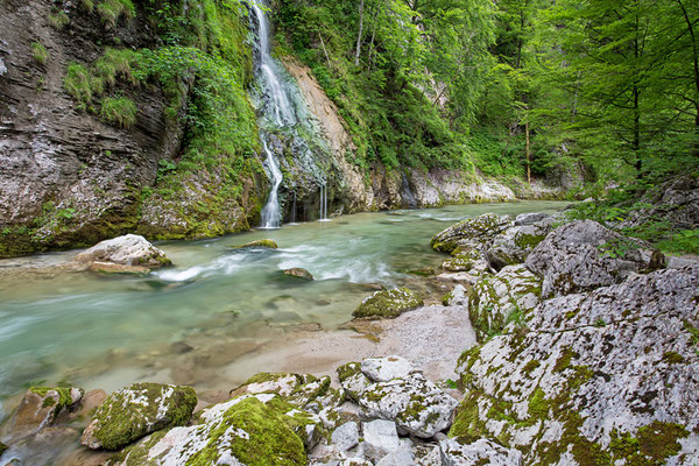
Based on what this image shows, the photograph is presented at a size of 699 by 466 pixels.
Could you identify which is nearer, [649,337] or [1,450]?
[649,337]

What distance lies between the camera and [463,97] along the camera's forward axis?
2259 cm

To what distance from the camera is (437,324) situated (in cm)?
388

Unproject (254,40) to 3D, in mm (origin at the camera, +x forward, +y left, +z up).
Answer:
(13664, 4200, 8529)

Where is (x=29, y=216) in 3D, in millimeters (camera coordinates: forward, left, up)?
(6020, 6232, 329)

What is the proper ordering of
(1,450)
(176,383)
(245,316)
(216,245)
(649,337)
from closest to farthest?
(649,337) < (1,450) < (176,383) < (245,316) < (216,245)

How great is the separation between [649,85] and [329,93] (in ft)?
44.6

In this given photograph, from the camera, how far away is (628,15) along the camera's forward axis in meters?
3.84

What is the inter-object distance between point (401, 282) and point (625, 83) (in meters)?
4.70

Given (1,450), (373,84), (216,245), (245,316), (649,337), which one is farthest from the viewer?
(373,84)

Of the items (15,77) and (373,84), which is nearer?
(15,77)

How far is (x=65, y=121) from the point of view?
6.57 m

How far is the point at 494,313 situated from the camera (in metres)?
3.16

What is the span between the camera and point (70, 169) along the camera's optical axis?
6.54 meters

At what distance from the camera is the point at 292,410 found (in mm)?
2172

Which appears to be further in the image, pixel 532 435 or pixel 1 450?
pixel 1 450

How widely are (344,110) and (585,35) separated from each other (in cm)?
1264

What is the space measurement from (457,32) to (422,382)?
24125 mm

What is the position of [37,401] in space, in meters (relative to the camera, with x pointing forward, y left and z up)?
(2.49, 2.51, -1.36)

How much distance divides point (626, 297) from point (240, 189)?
379 inches

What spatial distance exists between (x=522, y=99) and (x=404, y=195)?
1870cm

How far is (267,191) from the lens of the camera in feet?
35.9

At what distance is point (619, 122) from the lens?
5047 millimetres
